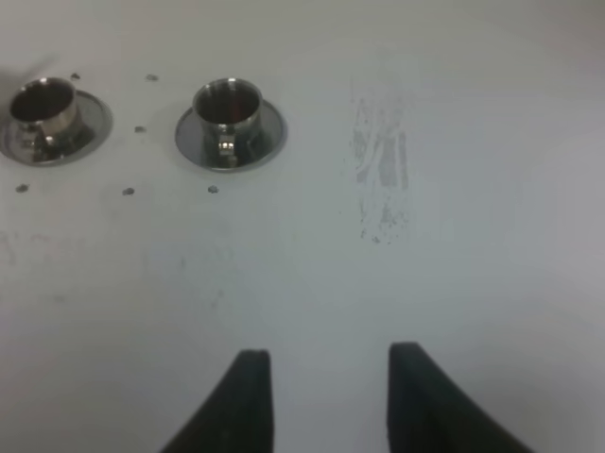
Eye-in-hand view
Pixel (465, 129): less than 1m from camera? Yes.
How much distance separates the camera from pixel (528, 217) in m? 0.444m.
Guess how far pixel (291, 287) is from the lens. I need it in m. 0.411m.
